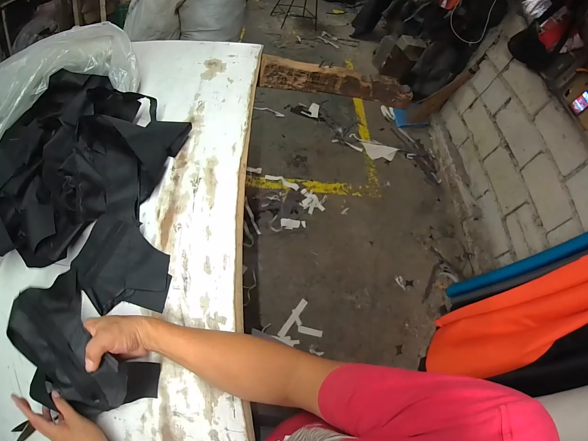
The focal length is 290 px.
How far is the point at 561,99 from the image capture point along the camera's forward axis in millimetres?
894

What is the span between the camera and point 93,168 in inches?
16.42

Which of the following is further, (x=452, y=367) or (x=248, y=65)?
(x=452, y=367)

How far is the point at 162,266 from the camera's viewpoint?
427mm

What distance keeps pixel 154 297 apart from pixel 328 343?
94.4 cm

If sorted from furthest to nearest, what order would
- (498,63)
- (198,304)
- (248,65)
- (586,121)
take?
(498,63) → (586,121) → (248,65) → (198,304)

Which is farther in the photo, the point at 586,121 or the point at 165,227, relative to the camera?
the point at 586,121

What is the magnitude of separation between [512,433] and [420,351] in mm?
1275

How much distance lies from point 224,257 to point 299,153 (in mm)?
1243

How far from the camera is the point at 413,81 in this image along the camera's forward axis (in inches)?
68.74

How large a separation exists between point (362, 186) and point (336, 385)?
1413 mm

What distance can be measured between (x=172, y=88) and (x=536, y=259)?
5.353 feet

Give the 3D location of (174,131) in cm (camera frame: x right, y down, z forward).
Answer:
(-22.9, -16.2, 49.8)

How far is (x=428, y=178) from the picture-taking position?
173.0cm

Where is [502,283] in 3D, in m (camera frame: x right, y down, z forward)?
(1.006, 0.324, 1.144)

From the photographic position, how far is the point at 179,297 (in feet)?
1.382

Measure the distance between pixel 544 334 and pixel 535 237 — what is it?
58.1 cm

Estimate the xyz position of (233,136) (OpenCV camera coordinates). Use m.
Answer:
(-0.127, -0.169, 0.571)

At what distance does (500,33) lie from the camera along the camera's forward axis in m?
1.167

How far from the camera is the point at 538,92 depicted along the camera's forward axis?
1007 millimetres

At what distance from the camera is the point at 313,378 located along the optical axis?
0.317m

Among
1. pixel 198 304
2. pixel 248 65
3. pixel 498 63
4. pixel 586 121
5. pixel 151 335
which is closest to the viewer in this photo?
pixel 151 335

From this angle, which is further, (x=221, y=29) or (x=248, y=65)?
(x=221, y=29)
